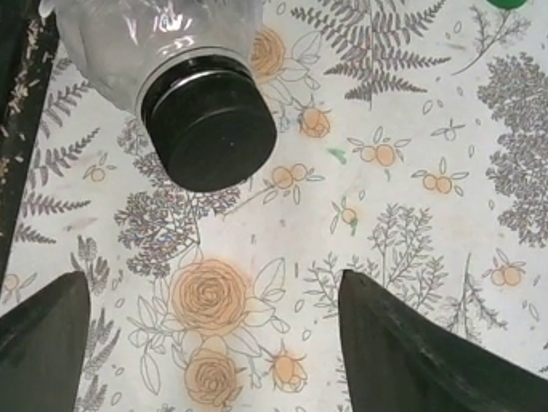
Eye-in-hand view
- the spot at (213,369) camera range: 31.8 cm
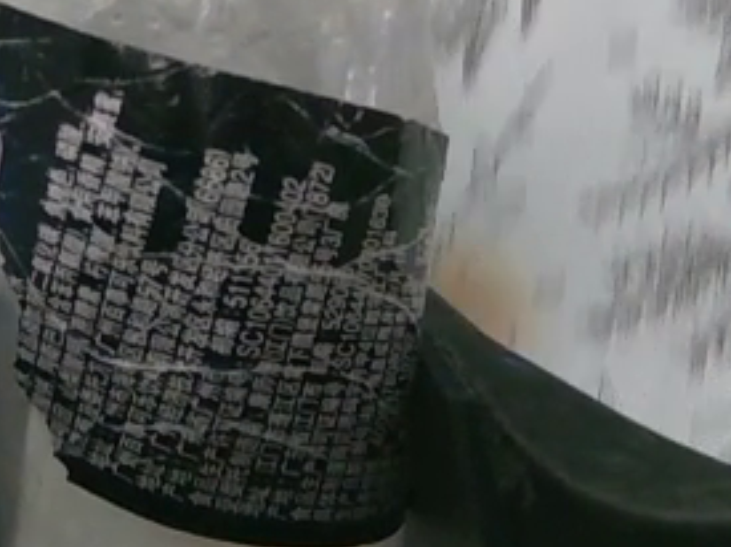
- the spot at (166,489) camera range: 9.4 cm
